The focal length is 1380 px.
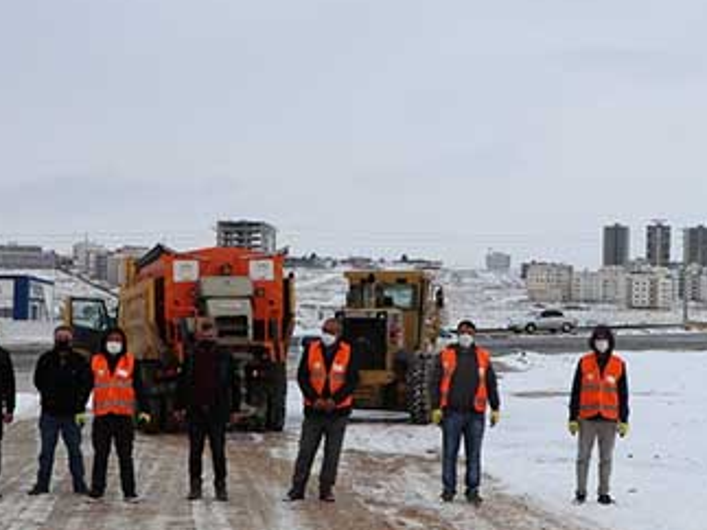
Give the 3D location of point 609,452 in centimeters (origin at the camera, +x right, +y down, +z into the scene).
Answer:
(261, 191, 1431)

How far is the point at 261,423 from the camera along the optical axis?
23.8 m

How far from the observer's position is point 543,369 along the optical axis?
4535cm

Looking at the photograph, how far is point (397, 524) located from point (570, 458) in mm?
6883

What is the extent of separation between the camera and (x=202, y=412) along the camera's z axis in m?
13.9

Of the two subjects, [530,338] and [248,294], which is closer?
[248,294]

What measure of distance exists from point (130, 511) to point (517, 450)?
852 cm

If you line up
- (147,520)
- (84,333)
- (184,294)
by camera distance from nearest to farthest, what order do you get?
(147,520) < (184,294) < (84,333)

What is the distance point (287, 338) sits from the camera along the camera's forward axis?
23575 millimetres

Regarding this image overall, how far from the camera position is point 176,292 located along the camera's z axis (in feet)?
75.0

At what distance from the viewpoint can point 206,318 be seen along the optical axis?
22668mm

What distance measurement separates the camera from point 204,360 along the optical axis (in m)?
14.0

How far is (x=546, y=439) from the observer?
22.0 m

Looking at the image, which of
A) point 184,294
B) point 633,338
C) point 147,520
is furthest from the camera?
point 633,338

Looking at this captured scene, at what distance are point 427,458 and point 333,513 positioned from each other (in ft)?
21.1

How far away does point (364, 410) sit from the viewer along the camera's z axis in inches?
1049

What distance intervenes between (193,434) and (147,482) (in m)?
2.07

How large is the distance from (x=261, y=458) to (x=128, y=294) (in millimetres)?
7390

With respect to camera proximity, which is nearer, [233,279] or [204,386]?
[204,386]

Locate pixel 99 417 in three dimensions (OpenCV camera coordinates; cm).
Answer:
(-257, 154, 1390)

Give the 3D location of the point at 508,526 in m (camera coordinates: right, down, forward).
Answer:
(1.41, 2.39, 12.78)

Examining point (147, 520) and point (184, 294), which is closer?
point (147, 520)

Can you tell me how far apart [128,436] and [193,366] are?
3.15 ft
